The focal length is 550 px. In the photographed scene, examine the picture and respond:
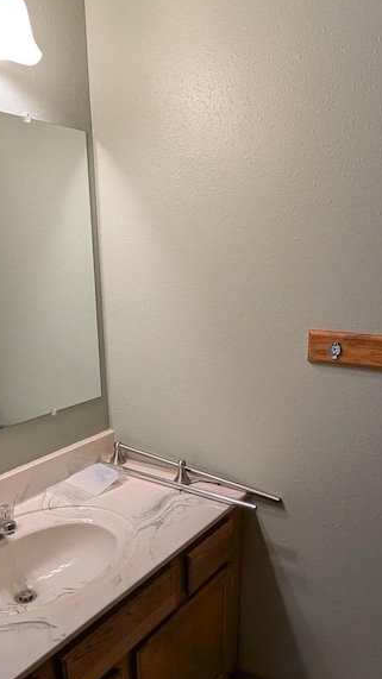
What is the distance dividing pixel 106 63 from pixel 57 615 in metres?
1.44

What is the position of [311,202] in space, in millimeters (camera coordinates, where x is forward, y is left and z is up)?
(1398, -294, 314)

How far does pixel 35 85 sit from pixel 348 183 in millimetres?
849

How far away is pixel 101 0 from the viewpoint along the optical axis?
1.67 metres

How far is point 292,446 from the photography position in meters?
1.50

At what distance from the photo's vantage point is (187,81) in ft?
5.06

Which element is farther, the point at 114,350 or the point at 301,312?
the point at 114,350

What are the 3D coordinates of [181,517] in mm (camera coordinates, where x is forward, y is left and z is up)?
(1413, 25, -482)

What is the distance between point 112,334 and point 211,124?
66 centimetres

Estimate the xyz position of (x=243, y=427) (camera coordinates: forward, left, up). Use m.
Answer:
(1.57, -0.15, -0.26)

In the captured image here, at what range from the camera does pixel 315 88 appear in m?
1.36

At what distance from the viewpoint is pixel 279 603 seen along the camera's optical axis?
5.19ft

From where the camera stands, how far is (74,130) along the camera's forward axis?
5.54 feet

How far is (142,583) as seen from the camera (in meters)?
1.16

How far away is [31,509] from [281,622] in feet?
2.75

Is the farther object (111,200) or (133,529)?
(111,200)

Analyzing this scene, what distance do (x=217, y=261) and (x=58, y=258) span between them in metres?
0.46

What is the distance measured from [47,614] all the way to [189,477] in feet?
2.26

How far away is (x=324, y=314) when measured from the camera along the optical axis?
141 centimetres

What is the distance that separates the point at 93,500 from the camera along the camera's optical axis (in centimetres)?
153

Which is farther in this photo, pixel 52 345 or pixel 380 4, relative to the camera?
pixel 52 345
